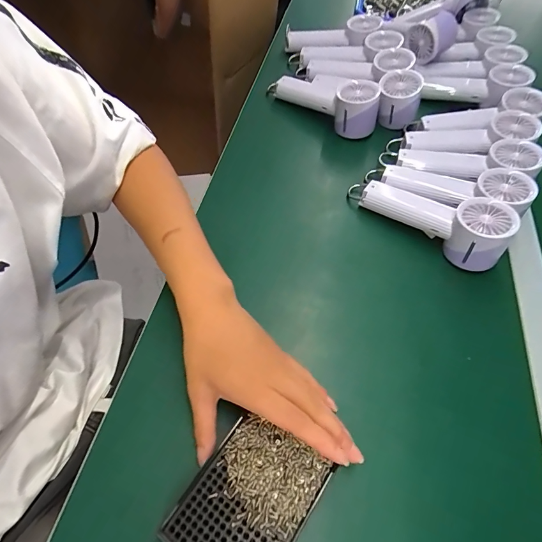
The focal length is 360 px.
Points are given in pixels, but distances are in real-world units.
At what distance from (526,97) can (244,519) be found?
0.62m

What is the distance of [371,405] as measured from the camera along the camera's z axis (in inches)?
18.19

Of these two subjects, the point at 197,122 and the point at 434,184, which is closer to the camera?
the point at 434,184

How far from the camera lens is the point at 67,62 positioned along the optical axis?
0.996 ft

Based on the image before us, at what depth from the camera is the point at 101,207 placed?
39.9 cm

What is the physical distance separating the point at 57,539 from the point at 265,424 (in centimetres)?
18.1

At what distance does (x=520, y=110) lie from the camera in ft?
1.61

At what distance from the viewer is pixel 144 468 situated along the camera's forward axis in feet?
1.04

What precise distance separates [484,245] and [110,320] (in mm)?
477

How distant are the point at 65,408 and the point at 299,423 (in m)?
0.27

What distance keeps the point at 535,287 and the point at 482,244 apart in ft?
0.34

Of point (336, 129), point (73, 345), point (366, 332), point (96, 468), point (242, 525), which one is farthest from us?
point (336, 129)

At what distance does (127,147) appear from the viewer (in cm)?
37.3

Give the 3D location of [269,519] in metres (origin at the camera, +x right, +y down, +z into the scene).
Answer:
(-0.001, 0.192, 0.283)

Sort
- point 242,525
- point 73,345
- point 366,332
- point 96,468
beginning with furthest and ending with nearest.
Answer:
point 366,332 > point 73,345 > point 96,468 > point 242,525

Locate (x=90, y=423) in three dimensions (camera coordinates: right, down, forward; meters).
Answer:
(-0.200, 0.169, 0.403)

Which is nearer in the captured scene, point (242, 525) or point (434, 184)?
point (242, 525)

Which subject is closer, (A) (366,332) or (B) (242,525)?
(B) (242,525)

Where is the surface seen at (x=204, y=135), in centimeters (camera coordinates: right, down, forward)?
(-25.5, -52.1, 136.3)

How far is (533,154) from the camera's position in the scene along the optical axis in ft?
1.42

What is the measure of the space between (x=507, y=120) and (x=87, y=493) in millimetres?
652

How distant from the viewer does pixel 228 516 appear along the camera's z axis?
0.933ft

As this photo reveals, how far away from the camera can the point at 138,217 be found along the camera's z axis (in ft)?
1.24
